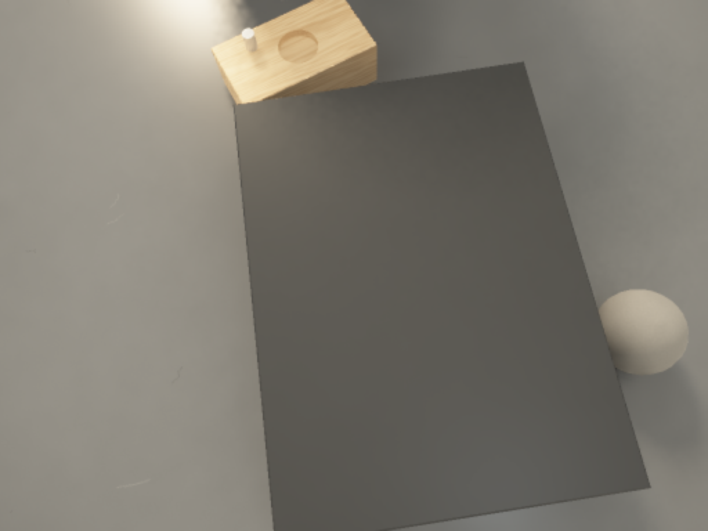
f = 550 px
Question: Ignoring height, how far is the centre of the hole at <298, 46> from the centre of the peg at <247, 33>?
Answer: 2.5 cm.

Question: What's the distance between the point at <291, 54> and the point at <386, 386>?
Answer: 19.2 cm.

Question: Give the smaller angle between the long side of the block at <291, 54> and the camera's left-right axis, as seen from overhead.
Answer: 29°.

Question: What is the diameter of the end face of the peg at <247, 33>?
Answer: 0.7 cm.

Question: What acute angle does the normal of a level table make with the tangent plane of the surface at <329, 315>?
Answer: 90°.

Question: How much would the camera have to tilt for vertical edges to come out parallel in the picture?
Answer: 72°.

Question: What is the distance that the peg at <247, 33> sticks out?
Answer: 1.1 cm.

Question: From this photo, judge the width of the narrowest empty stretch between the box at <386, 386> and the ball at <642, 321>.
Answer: 0.9 cm.

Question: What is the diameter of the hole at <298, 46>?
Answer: 2.2 cm.

